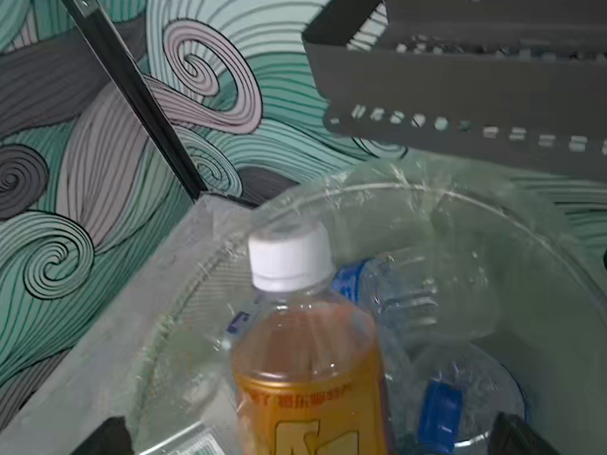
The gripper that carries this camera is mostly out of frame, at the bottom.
Is the blue cap less than 200 millimeters away from the gripper tips or not? True or false? True.
